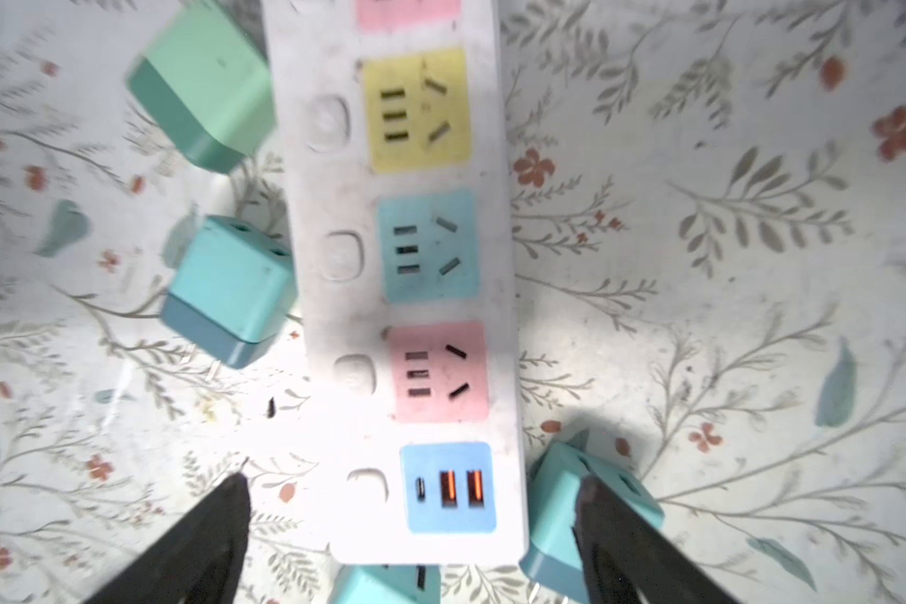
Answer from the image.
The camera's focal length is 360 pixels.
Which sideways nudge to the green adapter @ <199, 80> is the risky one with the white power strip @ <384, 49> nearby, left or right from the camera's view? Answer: right
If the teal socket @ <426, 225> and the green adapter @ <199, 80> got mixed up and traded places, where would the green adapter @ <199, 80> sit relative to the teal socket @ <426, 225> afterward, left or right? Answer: right
